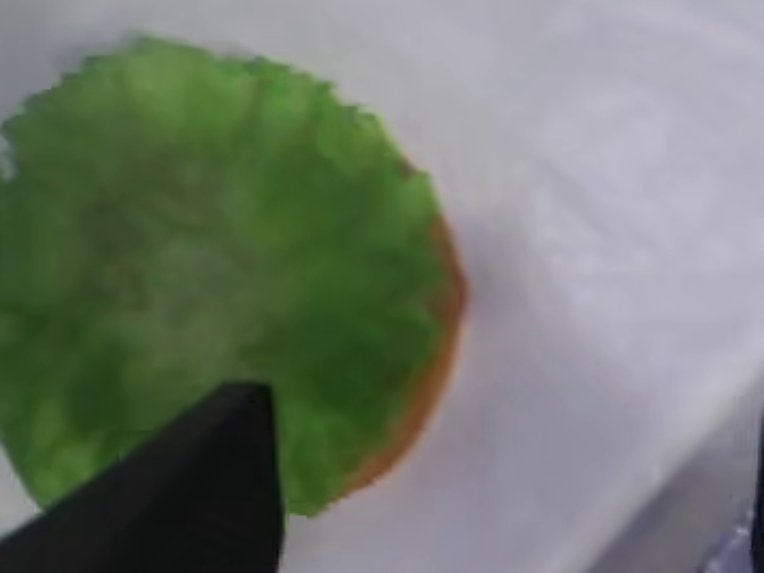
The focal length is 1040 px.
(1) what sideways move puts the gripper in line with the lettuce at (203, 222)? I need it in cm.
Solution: About 7.5 cm left.
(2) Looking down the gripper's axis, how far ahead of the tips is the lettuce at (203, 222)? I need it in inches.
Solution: 4.7 in.
